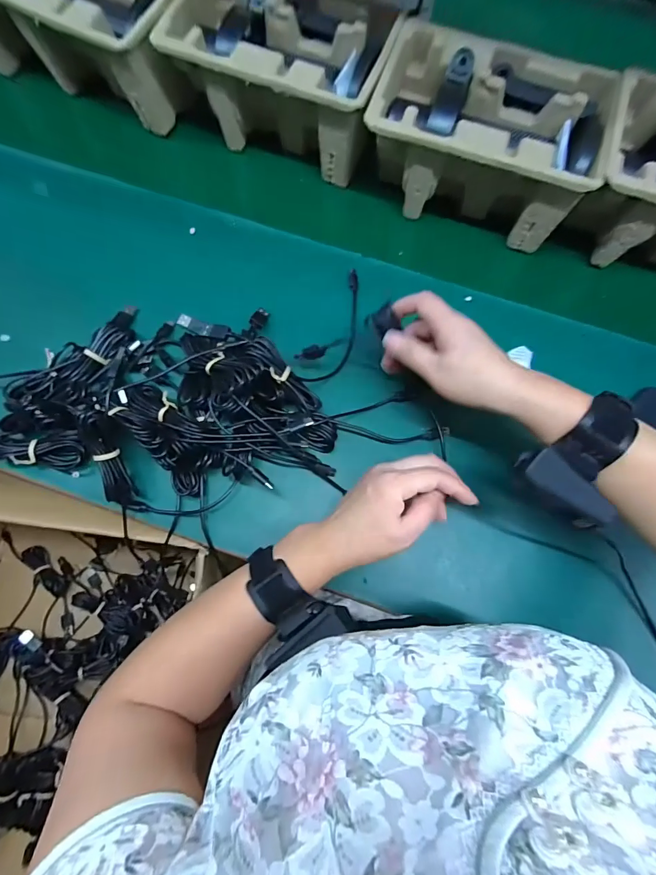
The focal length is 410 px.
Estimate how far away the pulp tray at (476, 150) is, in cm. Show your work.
Edge pixels: (364, 114), (604, 178)
Real size ≈ 26.4 cm
Size in the image = √((604 − 364)² + (178 − 114)²) = 248 px
Distance from the camera = focal length × real size / size in the image = 410 × 26.4 / 248 = 43.6 cm
